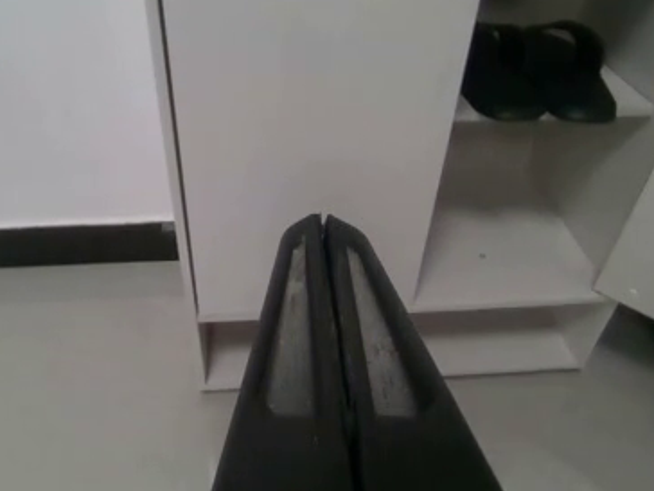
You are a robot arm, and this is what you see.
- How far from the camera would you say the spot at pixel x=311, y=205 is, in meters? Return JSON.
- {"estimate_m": 0.563}
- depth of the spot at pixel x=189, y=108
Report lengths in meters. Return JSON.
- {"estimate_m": 0.476}
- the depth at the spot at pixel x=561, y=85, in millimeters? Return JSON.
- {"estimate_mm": 639}
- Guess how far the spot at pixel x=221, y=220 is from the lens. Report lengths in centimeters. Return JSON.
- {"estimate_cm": 55.4}
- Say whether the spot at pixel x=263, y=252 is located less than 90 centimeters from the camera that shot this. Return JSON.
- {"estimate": true}
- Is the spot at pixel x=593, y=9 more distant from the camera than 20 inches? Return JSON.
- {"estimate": true}
